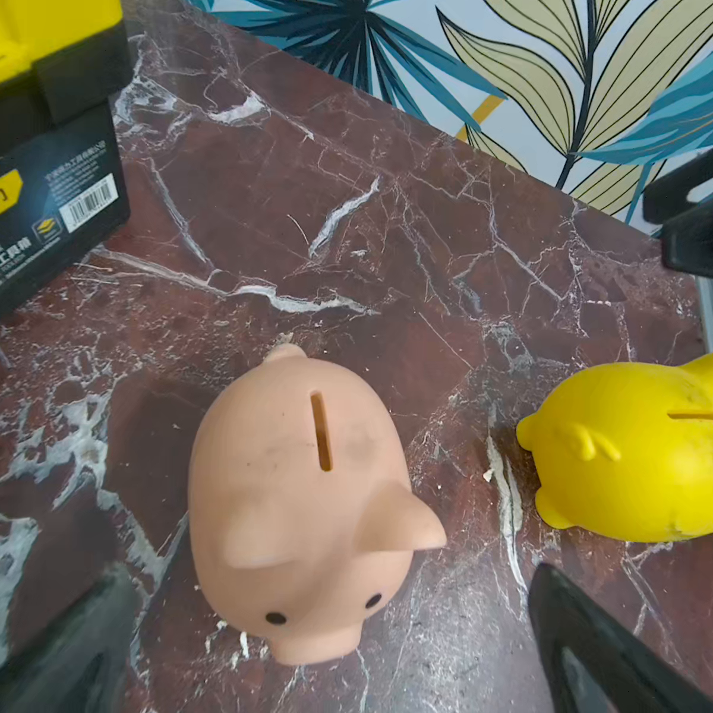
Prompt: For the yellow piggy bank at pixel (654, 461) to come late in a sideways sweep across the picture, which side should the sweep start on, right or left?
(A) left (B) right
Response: A

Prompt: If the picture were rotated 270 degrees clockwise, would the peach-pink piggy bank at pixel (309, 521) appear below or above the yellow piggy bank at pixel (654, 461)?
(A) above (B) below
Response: B

